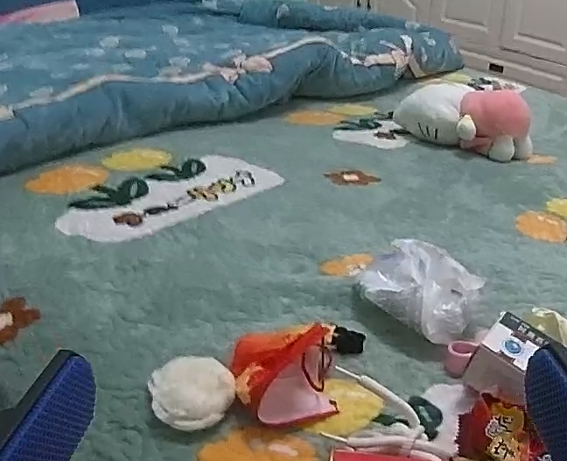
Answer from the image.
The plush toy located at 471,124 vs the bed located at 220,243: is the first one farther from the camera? Yes.
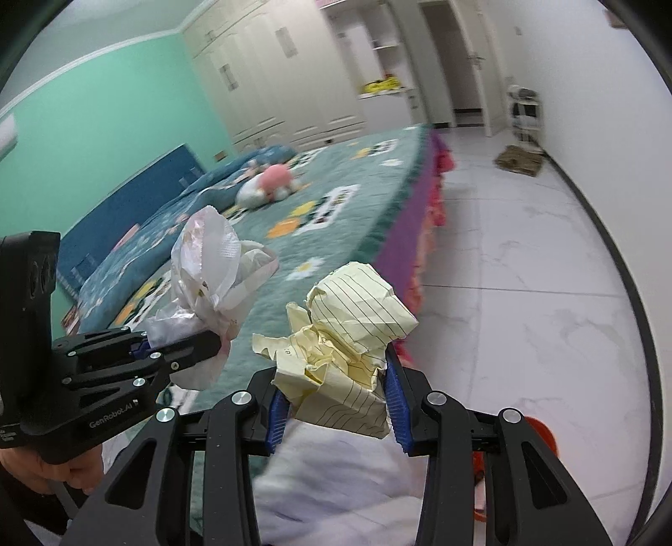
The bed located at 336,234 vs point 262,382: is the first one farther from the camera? Yes.
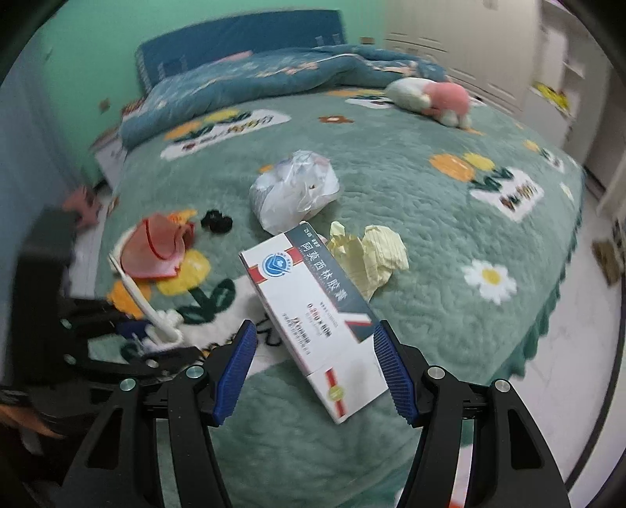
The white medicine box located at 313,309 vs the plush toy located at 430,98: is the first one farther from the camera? No.
